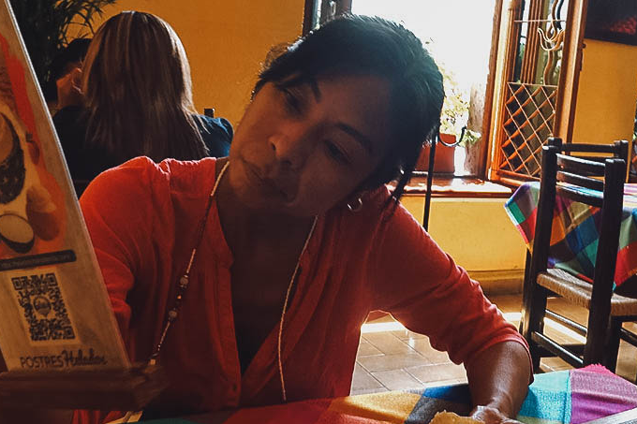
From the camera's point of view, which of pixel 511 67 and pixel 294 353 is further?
pixel 511 67

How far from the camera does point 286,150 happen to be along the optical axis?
943 millimetres

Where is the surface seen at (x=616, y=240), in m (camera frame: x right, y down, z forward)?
(1.11, 0.10, 2.61)

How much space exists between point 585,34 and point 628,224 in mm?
2286

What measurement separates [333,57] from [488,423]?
0.53 meters

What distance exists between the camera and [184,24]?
4039 mm

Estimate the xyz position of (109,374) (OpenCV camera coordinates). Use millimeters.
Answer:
(-157, 123, 559)

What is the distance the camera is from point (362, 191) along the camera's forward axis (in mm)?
1090

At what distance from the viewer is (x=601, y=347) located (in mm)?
2668

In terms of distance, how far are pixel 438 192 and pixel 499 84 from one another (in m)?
1.00

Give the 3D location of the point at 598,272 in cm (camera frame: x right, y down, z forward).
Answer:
(106, 23, 265)

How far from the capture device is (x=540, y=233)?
9.95 ft

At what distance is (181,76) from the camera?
2.44m

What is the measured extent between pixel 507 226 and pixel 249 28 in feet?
6.92

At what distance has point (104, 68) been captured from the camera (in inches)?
94.2

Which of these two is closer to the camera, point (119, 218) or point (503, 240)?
point (119, 218)

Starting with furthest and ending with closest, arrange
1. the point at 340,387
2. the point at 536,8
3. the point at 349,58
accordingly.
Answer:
1. the point at 536,8
2. the point at 340,387
3. the point at 349,58

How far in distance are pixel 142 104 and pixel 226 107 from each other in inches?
73.2

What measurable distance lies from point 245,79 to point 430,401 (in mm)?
3397

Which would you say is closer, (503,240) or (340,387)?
(340,387)

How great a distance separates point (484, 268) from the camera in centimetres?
478

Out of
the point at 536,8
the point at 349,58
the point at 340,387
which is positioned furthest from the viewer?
the point at 536,8

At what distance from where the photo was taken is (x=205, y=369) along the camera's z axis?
1062mm
